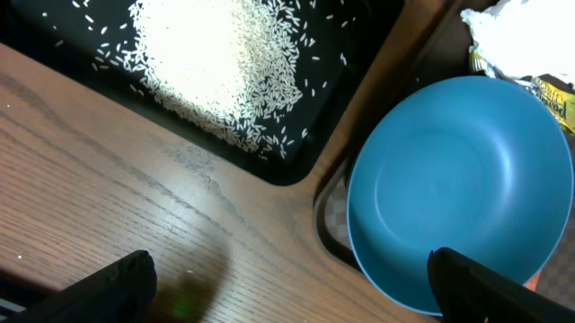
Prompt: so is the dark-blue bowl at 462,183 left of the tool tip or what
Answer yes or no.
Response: No.

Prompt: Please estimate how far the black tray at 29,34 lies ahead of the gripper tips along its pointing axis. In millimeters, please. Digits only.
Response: 169

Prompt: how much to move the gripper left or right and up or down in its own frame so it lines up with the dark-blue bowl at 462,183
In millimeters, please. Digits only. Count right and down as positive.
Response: [169, 72]

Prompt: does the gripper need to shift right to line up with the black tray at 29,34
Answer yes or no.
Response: No.

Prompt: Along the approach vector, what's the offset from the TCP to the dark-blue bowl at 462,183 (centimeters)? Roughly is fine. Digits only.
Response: 17

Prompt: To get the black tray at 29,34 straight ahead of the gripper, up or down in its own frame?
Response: up

